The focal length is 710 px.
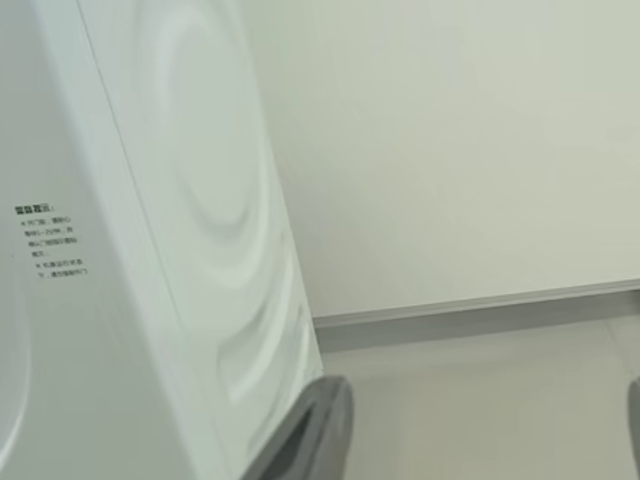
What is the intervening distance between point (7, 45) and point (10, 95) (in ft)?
0.082

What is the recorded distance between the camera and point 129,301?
0.459m

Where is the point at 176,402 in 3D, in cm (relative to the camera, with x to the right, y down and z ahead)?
(-9.5, 10.8, 48.4)

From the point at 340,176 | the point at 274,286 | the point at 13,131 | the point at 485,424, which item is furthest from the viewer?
the point at 340,176

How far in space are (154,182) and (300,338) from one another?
14.75 inches

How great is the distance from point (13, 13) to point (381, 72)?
26.51 inches

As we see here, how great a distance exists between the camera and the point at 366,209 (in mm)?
1099

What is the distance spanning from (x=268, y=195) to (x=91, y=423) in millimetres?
381

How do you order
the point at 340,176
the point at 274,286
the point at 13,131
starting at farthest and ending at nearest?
1. the point at 340,176
2. the point at 274,286
3. the point at 13,131

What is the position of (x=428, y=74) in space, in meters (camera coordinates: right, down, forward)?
(0.153, -0.227, 1.031)

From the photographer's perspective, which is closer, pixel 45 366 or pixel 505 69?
pixel 45 366

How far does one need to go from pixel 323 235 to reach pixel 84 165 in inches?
27.38

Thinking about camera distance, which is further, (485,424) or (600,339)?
(600,339)

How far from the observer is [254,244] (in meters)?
0.740

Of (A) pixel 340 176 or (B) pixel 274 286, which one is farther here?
(A) pixel 340 176

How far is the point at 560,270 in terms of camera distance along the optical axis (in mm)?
1100

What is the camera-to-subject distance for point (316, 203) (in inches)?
43.47

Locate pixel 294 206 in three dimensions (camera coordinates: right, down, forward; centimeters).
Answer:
(-3.5, -4.7, 110.9)

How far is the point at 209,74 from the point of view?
69.5 centimetres

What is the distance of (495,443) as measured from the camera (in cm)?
88.0

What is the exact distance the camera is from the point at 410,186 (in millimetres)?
1081

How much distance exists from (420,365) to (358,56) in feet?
1.515

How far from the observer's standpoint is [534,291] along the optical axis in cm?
111.6
